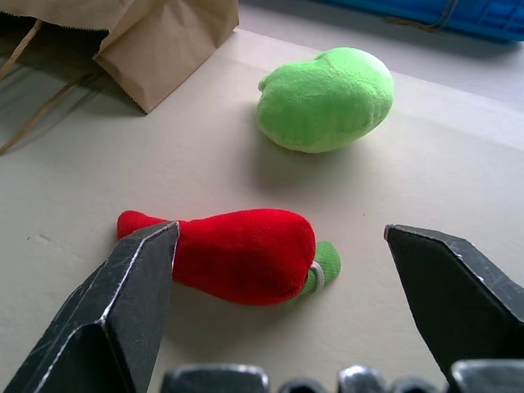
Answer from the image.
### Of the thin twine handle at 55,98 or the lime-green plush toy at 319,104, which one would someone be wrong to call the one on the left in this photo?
the lime-green plush toy

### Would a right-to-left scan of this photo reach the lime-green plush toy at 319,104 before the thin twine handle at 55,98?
yes

